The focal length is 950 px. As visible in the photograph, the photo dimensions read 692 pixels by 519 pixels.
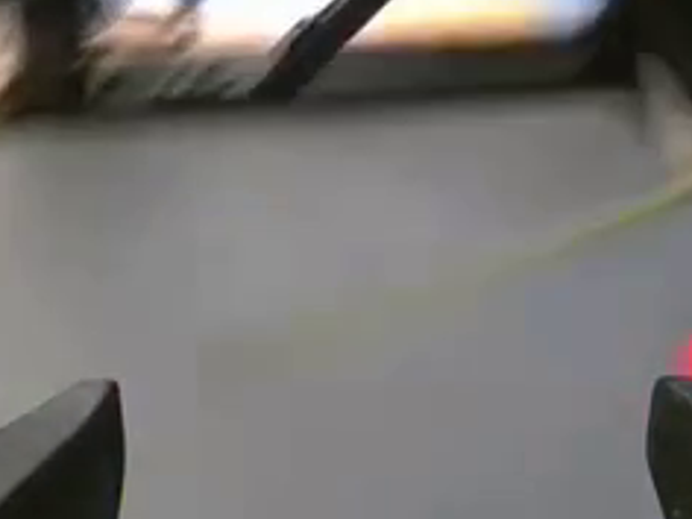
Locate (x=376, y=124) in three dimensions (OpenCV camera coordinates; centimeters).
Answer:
(1.7, -8.1, 57.5)

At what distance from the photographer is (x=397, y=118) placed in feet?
1.911

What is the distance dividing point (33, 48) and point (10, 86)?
3.0cm

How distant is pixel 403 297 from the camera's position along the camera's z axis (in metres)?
0.441

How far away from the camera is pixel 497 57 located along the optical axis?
0.622 meters

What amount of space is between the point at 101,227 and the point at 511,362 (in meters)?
0.216

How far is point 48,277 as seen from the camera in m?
0.445

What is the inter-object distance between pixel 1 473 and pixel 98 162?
47.1 cm

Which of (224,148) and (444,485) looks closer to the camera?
(444,485)

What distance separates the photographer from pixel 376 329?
421mm

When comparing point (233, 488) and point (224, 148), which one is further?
point (224, 148)

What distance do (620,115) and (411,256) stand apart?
0.205 metres

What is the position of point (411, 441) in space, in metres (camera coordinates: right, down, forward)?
(0.025, 0.070, 0.369)

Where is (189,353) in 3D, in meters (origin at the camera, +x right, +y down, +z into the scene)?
(-0.068, 0.040, 0.404)

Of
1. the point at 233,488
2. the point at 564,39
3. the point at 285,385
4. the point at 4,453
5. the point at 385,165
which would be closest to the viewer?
the point at 4,453

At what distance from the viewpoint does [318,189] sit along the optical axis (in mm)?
516

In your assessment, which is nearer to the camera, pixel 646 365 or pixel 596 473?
pixel 596 473

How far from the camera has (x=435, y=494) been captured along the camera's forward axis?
0.348 meters

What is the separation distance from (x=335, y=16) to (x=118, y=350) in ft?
0.881

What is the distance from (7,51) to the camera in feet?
1.854

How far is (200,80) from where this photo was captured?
585 mm

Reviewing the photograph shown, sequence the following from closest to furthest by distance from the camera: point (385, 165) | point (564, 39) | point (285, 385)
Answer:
point (285, 385) → point (385, 165) → point (564, 39)

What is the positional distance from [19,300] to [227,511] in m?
0.159
